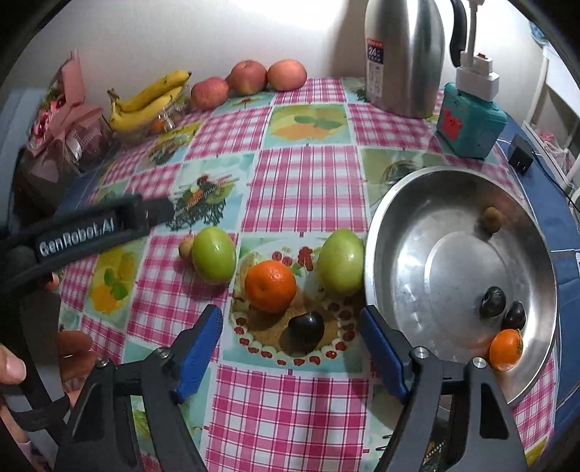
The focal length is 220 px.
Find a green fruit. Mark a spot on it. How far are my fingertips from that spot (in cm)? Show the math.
Where the fingertips would meet: at (291, 311), depth ≈ 12.9 cm
Green fruit: at (212, 248), depth ≈ 17.2 cm
Forward = object depth - fingertip depth = 17.2 - 12.9 = 4.3 cm
Right of the fingertips ≈ -6.3 cm
Down from the fingertips ≈ -3.8 cm
Distance = √(forward² + right² + down²) = √(4.3² + (-6.3)² + (-3.8)²) = 8.5 cm
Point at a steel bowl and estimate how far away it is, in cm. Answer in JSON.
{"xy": [431, 264], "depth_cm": 16.9}
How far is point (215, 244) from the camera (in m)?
0.174
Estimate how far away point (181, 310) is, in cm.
19.0
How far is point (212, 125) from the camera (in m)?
0.320
